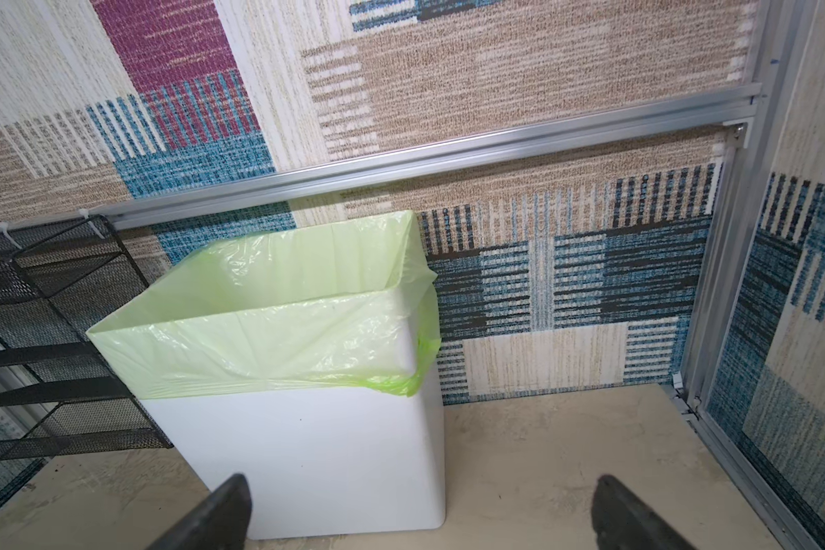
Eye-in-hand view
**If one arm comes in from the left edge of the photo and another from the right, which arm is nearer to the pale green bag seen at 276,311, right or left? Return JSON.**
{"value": "left"}

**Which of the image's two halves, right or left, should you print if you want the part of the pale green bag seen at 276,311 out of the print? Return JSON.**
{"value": "right"}

